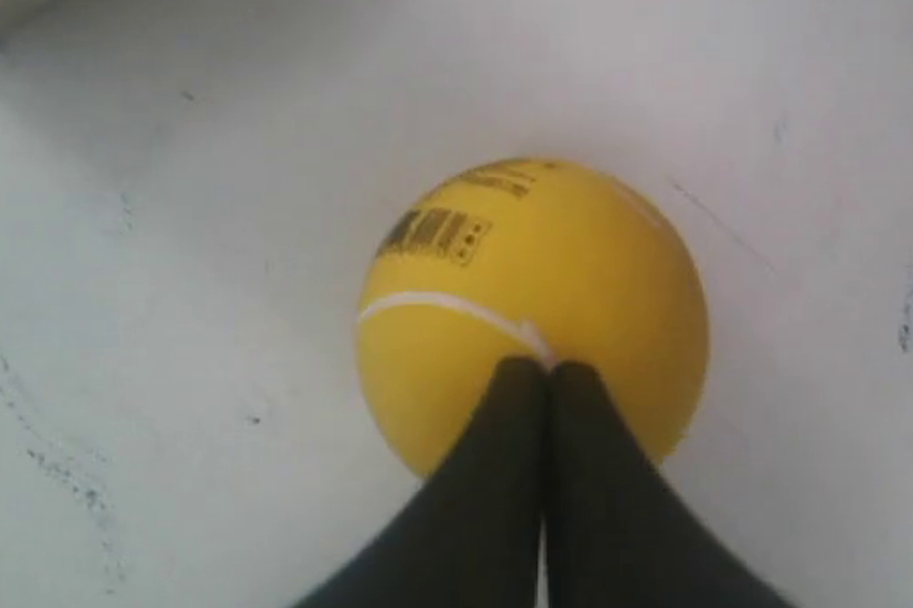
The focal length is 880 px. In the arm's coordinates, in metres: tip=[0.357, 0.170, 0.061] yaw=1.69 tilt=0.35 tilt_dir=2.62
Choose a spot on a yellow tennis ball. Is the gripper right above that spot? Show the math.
Yellow tennis ball: at (538, 260)
Going straight down, the gripper lands at: (479, 334)
Offset right in the picture ≈ 0.002 m
Offset up in the picture ≈ 0.021 m
Picture right, in the arm's axes = (cos(yaw), sin(yaw)) = (cos(1.69), sin(1.69)) = (-0.119, 0.993)
Picture up, in the arm's axes = (-sin(yaw), cos(yaw)) = (-0.993, -0.119)
Move = offset right * picture right + offset up * picture up = 0.002 * (-0.119, 0.993) + 0.021 * (-0.993, -0.119) = (-0.021, -0.001) m
New position = tip + move = (0.357, 0.170) + (-0.021, -0.001) = (0.336, 0.169) m
Length of the move = sqrt((-0.021)^2 + (-0.001)^2) = 0.021 m
Lined up (within 0.02 m)? 0.021 >= 0.02, so no
